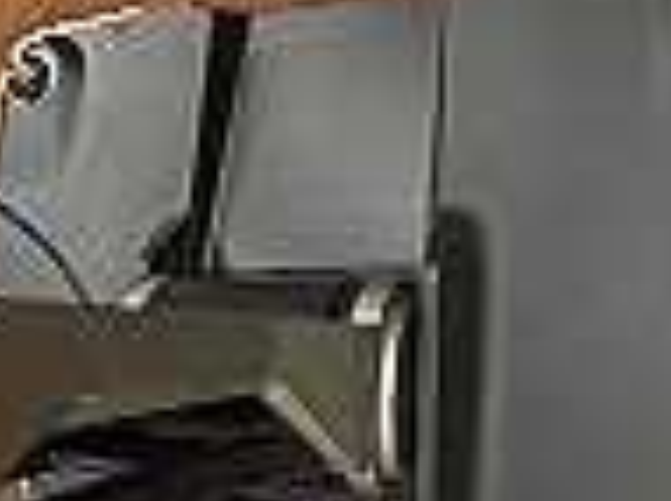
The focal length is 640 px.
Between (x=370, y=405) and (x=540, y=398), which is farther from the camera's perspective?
(x=540, y=398)

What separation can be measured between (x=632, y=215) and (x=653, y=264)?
32 mm

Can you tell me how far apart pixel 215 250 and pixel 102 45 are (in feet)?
0.694

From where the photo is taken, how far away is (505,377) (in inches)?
15.09

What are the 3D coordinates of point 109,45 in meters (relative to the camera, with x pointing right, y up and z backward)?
(-0.194, 0.175, -0.548)

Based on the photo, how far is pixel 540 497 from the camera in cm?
36.7

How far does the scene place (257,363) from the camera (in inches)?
9.71

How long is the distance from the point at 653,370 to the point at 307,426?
8.45 inches

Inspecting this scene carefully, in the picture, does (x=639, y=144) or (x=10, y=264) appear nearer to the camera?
(x=639, y=144)

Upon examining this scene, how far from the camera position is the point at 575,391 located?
37.6 cm

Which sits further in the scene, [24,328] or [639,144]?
[639,144]

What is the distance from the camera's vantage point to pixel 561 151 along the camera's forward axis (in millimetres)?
406

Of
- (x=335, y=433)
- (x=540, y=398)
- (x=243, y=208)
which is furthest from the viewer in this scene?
(x=243, y=208)

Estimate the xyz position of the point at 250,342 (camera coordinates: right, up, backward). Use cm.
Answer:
(-3.2, -3.5, -24.2)

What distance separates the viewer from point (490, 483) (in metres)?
0.372

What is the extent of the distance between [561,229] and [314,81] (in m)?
0.229

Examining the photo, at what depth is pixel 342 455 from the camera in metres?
0.309

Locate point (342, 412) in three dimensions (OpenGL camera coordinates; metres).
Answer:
(0.003, -0.078, -0.305)

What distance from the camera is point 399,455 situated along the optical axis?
333 millimetres

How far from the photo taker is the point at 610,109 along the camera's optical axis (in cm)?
40.3

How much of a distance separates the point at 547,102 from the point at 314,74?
0.188m

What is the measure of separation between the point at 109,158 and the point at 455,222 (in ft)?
0.957

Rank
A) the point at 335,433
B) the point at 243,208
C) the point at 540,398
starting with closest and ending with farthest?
the point at 335,433 < the point at 540,398 < the point at 243,208
